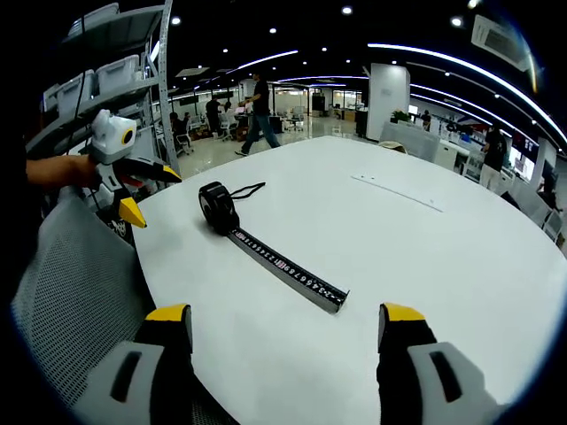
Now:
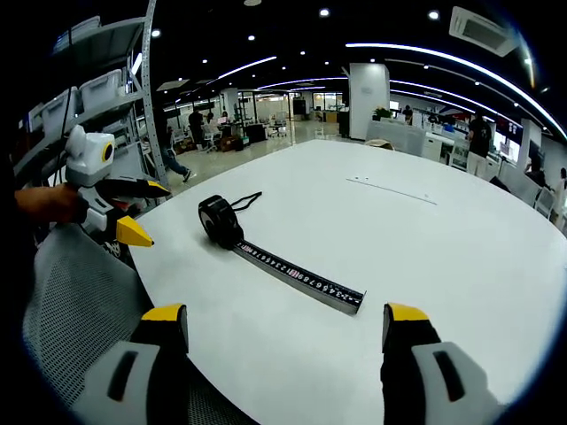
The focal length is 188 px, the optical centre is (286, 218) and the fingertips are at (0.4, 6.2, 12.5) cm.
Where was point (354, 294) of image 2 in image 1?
[337, 292]
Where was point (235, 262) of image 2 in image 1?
[228, 248]
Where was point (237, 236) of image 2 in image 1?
[233, 223]
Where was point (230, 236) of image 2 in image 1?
[226, 223]
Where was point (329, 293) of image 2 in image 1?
[312, 288]
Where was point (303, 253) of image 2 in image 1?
[298, 247]
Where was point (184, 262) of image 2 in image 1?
[181, 245]
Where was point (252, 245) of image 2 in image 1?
[246, 233]
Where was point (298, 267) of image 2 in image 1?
[285, 259]
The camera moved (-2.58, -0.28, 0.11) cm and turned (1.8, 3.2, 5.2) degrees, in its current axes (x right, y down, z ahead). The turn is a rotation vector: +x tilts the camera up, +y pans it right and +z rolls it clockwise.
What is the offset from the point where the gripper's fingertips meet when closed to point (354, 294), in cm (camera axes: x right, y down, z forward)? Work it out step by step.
In image 1: (337, 292)
Lens distortion: too large to triangulate
Depth ≈ 21.3 cm
Right of the camera ≈ 8.6 cm
Down from the camera ≈ 9.6 cm
From the fingertips = (right, down, depth) − fingertips = (8.6, 9.6, 21.3) − (0.4, 6.2, 12.5) = (8.2, 3.4, 8.8) cm
Between the fingers? no
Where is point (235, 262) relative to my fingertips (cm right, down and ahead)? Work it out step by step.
In image 1: (228, 248)
Lens distortion: small
Without the rotation = (228, 248) rotated by (-1.8, -3.2, -5.2) degrees = (219, 260)
Parallax in x = 219 − 235 = -16 px
Pixels from centre = 219 − 286 = -67 px
Depth = (focal length × move right − pixels from centre × move ahead) / parallax = (188 × (-2.58) − (-67) × 0.11) / (-16) = (-485.04 − (-7.37)) / (-16) = -477.67 / (-16) = 29.9 cm
Right of the camera ≈ -8.6 cm
Down from the camera ≈ 7.3 cm
From the fingertips = (right, down, depth) − fingertips = (-8.6, 7.3, 29.9) − (0.4, 6.2, 12.5) = (-9.0, 1.1, 17.4) cm
Between the fingers? no
